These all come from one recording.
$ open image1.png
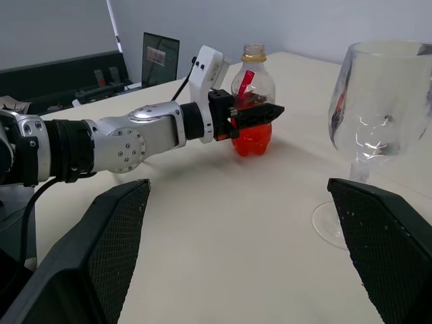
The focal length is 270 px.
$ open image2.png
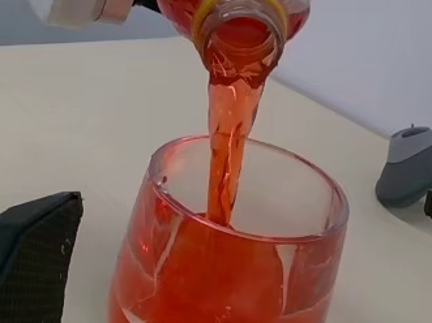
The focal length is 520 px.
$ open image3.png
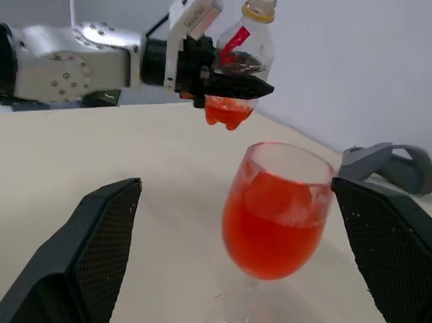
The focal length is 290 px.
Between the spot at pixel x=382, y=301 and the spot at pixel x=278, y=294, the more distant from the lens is the spot at pixel x=278, y=294.
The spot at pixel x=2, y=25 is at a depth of 22.9 cm.
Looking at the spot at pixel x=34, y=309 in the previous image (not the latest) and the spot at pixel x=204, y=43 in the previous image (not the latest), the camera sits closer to the spot at pixel x=34, y=309 in the previous image (not the latest).
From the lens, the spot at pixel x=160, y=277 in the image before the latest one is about 15.1 cm away.
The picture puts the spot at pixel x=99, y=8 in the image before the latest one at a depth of 16.0 cm.
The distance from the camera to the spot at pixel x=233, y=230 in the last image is 19.8 cm.
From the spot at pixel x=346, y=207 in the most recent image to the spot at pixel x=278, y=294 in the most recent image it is 23.0 cm.
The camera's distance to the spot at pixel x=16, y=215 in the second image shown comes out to 7.9 cm.
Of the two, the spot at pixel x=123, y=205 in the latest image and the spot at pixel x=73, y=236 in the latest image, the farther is the spot at pixel x=123, y=205 in the latest image.
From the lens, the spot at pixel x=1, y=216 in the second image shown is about 7.9 cm away.
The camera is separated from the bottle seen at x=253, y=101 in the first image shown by 35.5 cm.
